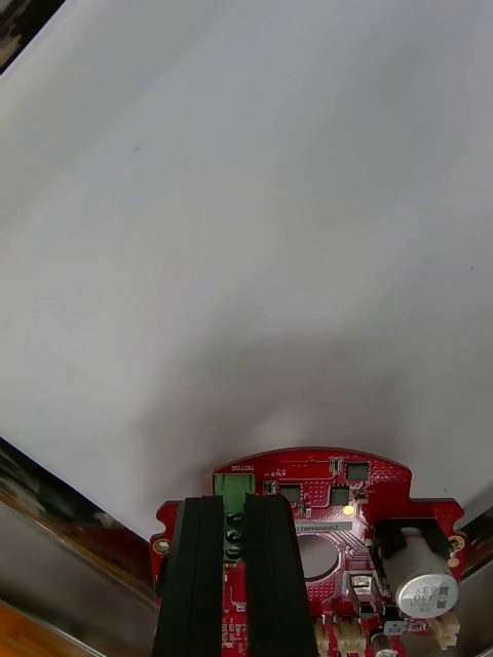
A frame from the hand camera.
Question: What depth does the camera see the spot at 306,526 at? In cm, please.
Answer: 12.0 cm

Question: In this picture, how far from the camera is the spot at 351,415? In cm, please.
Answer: 13.5 cm

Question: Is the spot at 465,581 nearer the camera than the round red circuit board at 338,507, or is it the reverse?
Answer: the round red circuit board at 338,507

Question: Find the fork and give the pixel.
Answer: not in the image

